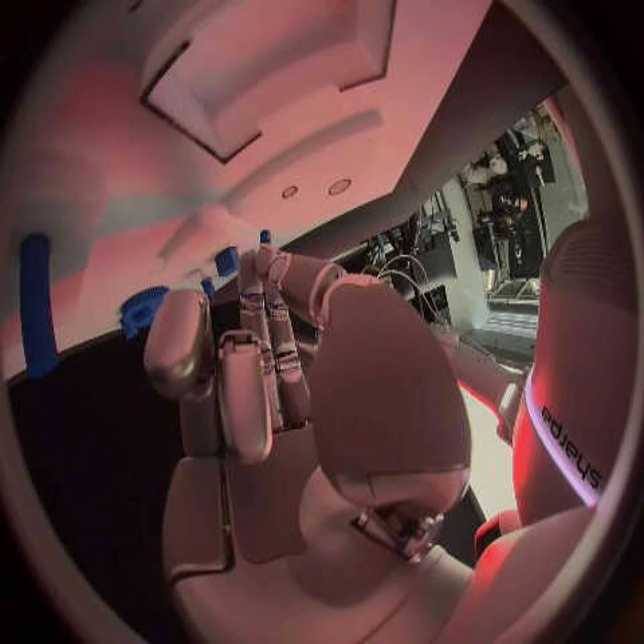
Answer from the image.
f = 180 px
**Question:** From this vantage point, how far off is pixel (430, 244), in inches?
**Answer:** 52.5 in, roughly.

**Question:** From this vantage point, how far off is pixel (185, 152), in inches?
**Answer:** 2.0 in, roughly.

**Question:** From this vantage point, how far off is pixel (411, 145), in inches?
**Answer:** 4.6 in, roughly.

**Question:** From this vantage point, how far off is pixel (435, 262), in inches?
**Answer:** 51.6 in, roughly.

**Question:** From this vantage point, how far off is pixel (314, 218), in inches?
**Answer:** 7.8 in, roughly.

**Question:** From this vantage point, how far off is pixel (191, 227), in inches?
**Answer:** 3.9 in, roughly.

